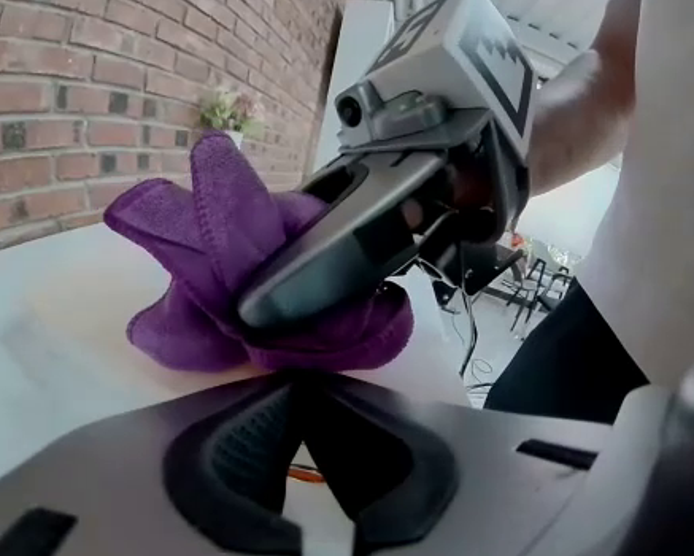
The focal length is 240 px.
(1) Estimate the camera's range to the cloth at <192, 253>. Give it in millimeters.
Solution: 93 millimeters
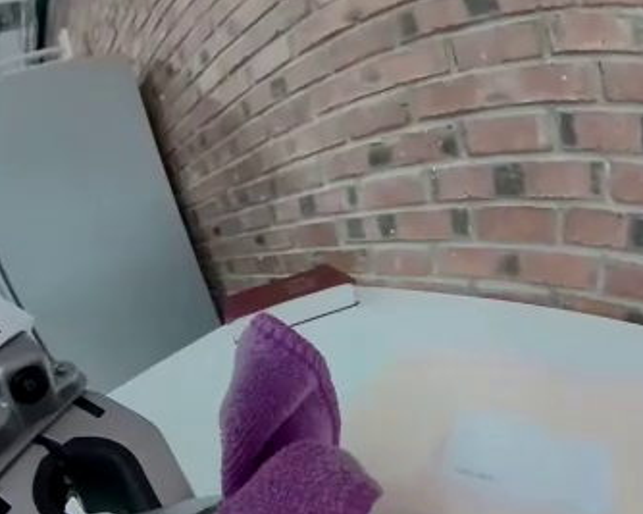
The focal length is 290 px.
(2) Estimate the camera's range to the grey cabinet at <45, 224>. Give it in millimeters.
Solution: 559 millimeters
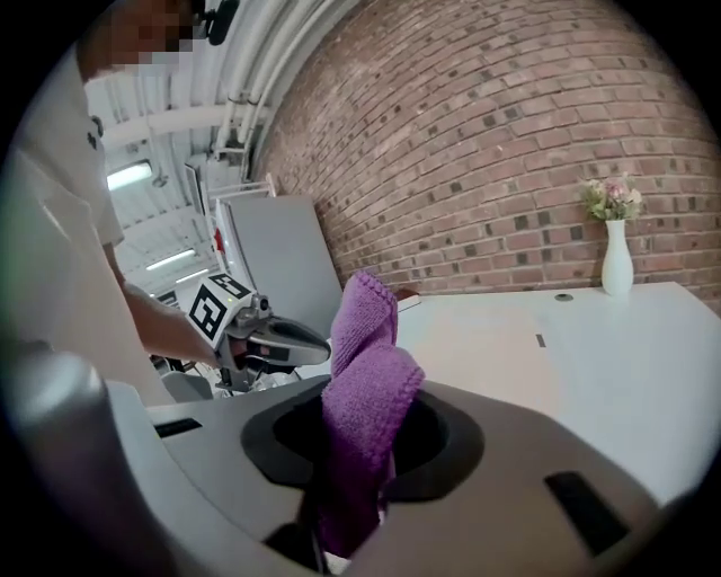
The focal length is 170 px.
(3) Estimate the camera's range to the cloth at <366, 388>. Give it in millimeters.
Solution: 66 millimeters
